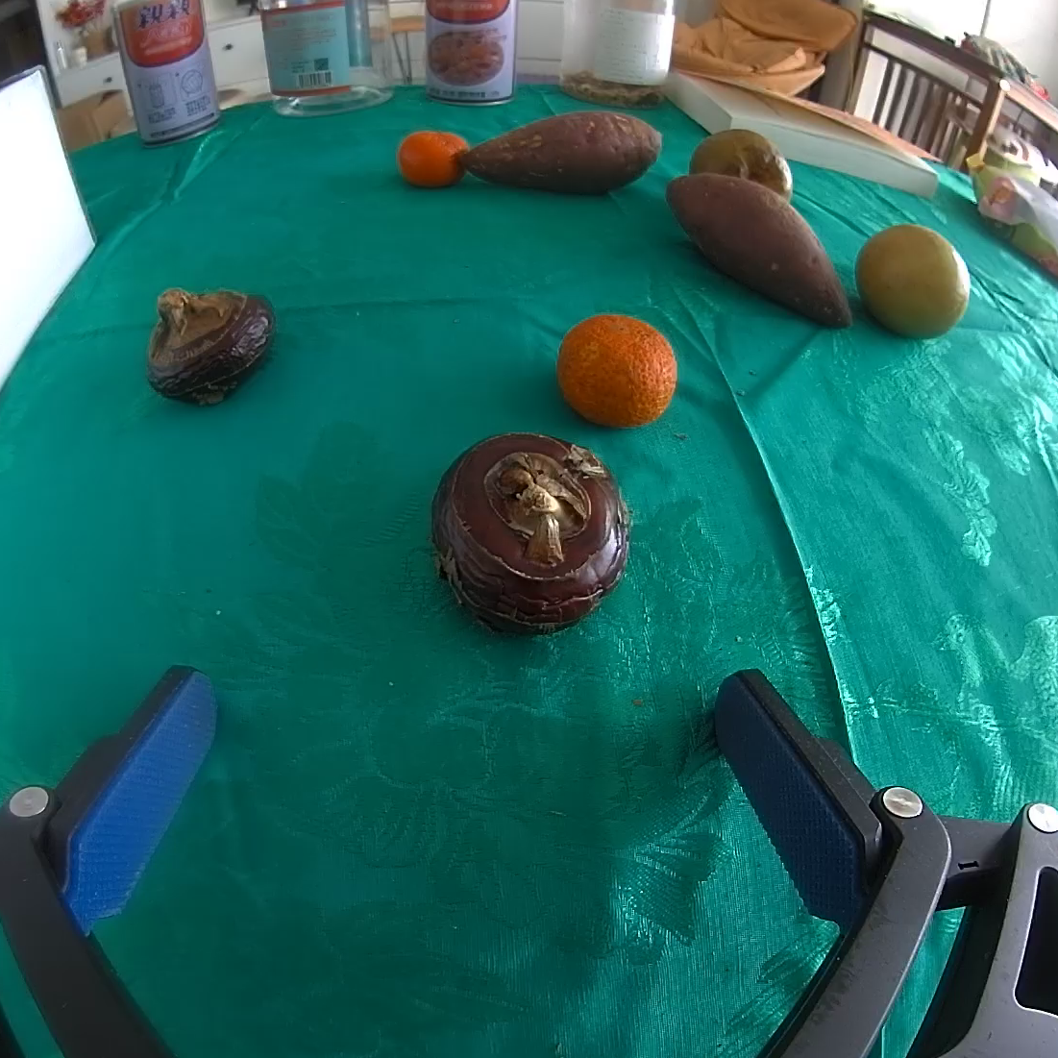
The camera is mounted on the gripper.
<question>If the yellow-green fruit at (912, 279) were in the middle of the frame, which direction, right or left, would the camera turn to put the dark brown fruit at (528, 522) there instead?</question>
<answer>Left.</answer>
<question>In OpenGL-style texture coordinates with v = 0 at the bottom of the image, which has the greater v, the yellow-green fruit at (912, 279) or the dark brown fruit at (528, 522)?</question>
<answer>The yellow-green fruit.</answer>
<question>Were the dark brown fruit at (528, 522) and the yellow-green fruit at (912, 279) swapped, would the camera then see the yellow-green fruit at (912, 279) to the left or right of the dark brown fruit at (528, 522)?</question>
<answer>Left.</answer>
